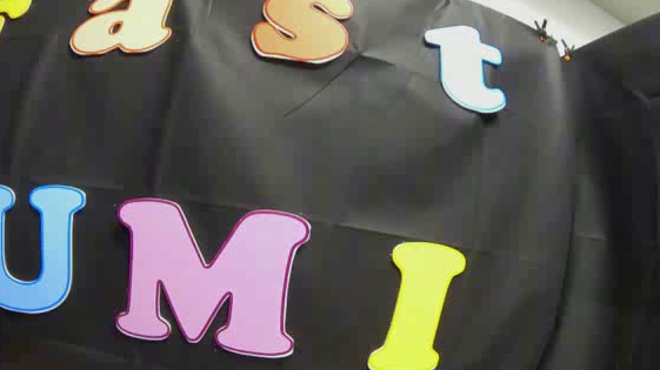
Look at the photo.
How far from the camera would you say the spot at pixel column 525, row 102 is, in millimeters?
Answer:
~812 mm
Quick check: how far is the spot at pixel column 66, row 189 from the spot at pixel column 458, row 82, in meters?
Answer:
~0.841 m
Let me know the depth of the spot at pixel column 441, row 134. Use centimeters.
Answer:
~74.8 cm
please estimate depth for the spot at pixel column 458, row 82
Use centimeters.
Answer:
~78.3 cm
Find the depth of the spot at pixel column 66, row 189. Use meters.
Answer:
~0.598 m
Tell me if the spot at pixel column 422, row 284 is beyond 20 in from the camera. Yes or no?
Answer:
yes
